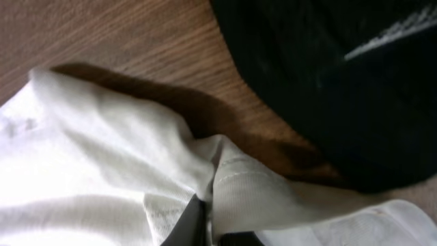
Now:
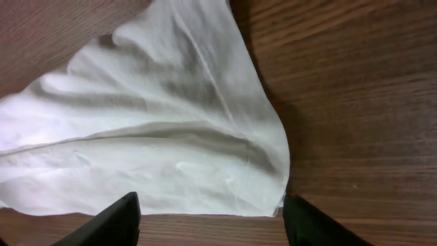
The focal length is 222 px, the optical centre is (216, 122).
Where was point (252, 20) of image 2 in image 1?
out of view
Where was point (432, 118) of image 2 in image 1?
out of view
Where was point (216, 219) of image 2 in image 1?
out of view
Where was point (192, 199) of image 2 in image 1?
out of view
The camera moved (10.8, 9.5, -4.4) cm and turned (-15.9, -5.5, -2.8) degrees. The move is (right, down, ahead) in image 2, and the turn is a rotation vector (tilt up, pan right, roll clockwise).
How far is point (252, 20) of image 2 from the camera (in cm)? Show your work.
Match in image 1: out of view, so can't triangulate
Estimated depth ≈ 11.7 cm
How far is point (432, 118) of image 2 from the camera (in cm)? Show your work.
Match in image 1: out of view, so can't triangulate
Estimated depth ≈ 10.6 cm
